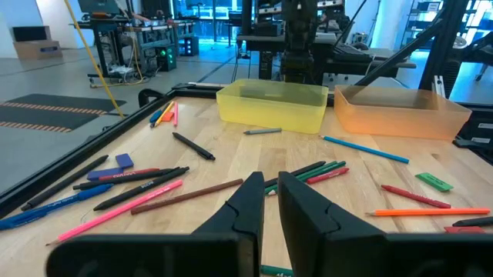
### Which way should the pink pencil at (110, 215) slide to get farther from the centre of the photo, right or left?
left

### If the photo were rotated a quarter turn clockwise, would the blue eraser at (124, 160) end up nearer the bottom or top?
top

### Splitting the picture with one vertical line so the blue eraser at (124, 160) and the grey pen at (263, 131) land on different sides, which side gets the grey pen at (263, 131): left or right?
right

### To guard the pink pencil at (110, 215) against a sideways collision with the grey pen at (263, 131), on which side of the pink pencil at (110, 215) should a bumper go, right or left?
right

